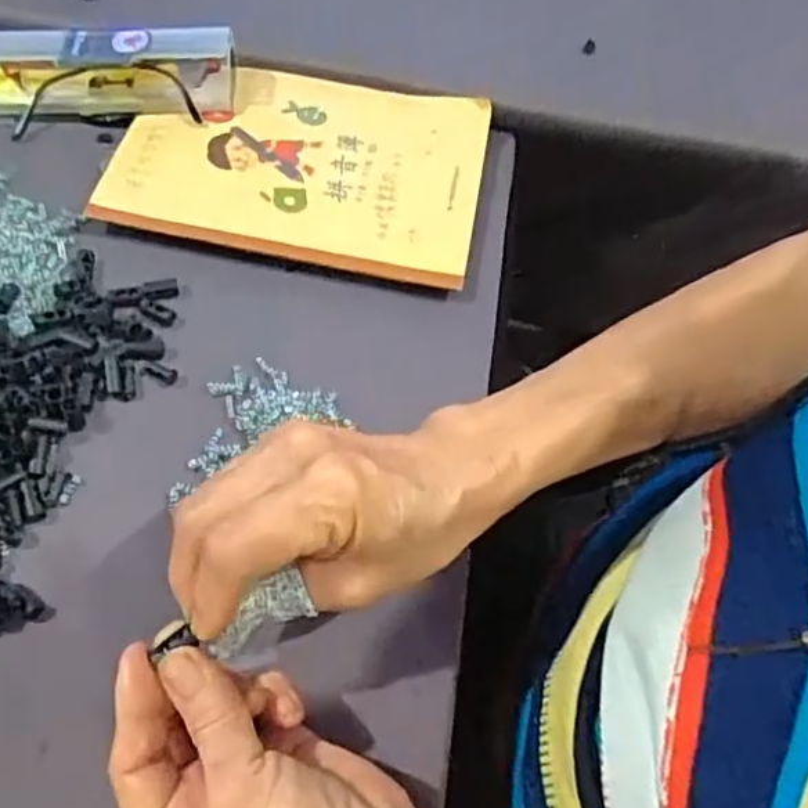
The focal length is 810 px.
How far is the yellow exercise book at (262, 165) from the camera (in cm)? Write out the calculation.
Opposite edges: (122, 137), (479, 199)
Physical size ≈ 21.1 cm
Apparent size = √((479 - 122)² + (199 - 137)²) = 362 px
Distance from the camera = focal length · physical size / apparent size = 810 · 21.1 / 362 = 47.2 cm
